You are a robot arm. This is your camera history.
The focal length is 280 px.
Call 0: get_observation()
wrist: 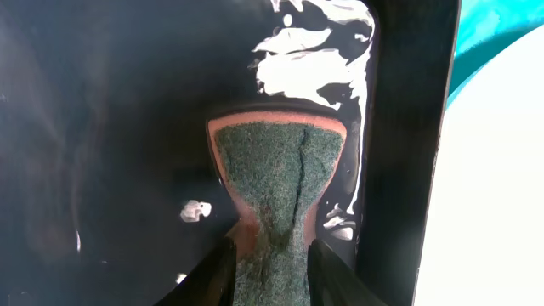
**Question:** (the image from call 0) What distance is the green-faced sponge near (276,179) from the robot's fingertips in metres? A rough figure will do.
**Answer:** 0.03m

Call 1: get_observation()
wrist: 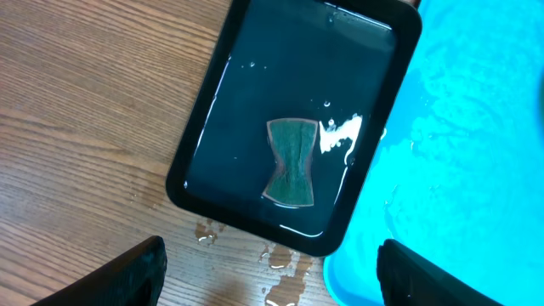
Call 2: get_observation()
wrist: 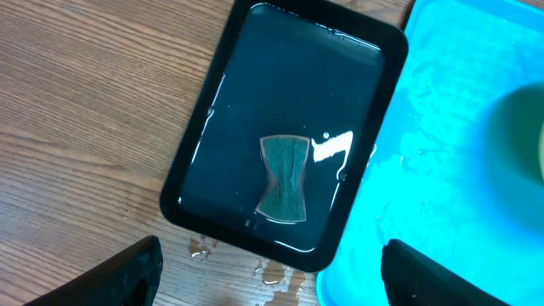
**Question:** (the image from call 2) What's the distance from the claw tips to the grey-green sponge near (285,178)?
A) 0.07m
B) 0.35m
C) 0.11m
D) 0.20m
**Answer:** D

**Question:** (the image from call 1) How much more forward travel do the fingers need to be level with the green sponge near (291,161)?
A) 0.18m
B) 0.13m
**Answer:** A

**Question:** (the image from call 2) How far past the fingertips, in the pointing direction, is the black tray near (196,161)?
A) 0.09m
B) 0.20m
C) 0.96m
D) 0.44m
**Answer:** B

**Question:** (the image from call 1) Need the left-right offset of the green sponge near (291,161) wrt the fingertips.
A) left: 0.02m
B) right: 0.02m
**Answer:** B

